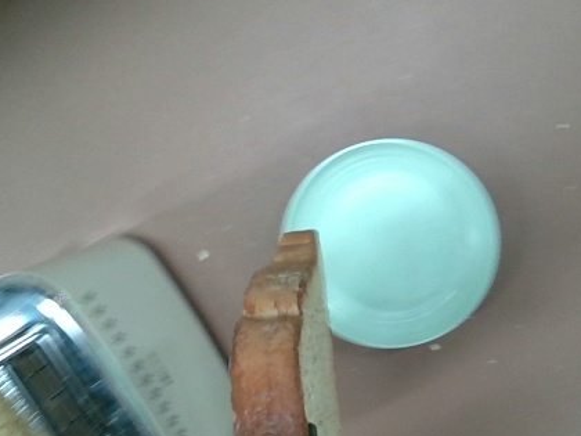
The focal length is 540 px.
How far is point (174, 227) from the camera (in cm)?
55.2
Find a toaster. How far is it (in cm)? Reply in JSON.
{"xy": [90, 339], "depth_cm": 38.5}
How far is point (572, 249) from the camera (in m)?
0.50
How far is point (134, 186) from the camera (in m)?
0.55
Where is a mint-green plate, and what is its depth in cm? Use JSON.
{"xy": [403, 216], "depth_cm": 51.1}
